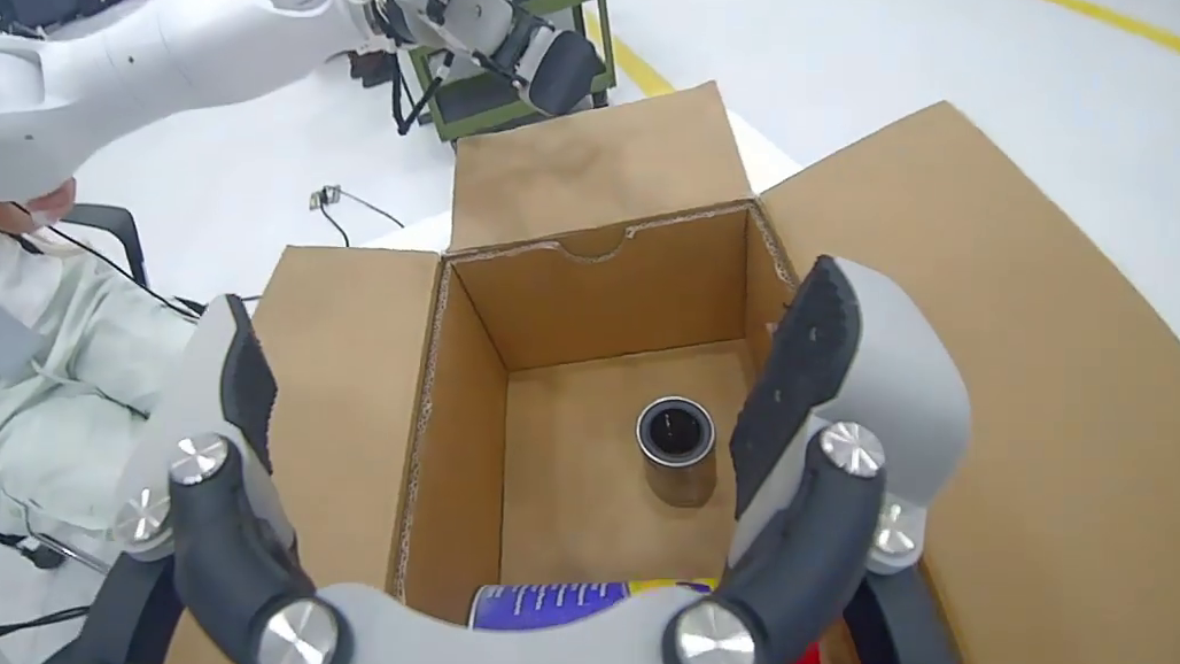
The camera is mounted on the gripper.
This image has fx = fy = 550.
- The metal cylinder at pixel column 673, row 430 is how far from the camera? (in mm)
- 384 millimeters
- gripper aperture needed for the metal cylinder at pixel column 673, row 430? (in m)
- 0.047 meters
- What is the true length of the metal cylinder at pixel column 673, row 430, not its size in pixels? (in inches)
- 3.1 inches
